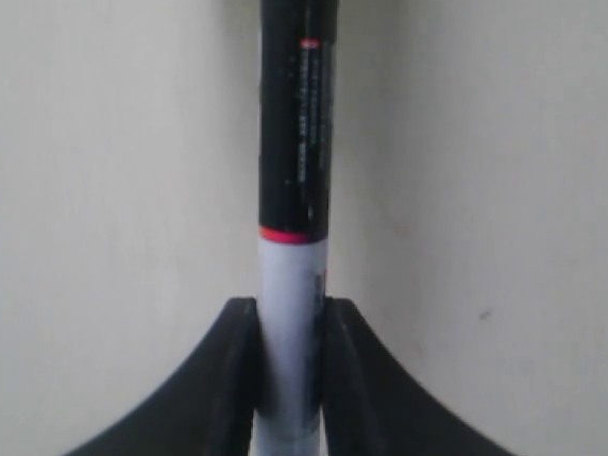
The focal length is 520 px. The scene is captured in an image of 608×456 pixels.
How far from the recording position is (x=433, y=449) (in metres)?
0.067

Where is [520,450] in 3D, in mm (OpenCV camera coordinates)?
(54, 55, 136)

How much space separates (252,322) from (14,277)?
0.152 meters

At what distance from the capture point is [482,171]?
0.413 ft

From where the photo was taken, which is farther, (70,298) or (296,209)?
(70,298)

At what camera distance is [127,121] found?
0.557 ft

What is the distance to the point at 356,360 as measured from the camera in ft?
0.295

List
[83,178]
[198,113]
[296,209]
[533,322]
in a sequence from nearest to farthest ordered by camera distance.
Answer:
[296,209] → [533,322] → [198,113] → [83,178]

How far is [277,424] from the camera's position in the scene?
0.357 ft

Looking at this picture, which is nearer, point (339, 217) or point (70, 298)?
point (339, 217)

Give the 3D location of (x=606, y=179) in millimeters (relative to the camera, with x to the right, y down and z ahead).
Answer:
(65, -11, 115)

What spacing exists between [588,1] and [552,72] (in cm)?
1.5

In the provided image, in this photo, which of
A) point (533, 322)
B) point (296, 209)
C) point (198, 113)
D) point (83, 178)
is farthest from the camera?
point (83, 178)

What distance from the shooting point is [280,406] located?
0.353 ft

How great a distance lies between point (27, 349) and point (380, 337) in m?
0.153

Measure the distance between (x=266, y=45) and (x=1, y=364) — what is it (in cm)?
20.3

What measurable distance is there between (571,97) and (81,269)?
6.55 inches

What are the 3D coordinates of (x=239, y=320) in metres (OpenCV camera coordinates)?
(-0.013, 0.018, 0.103)

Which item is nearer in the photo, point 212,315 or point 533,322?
point 533,322

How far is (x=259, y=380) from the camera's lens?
109 millimetres

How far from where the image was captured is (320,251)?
10.2 cm

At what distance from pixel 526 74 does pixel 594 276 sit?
0.156 feet

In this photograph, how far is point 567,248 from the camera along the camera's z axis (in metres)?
0.122
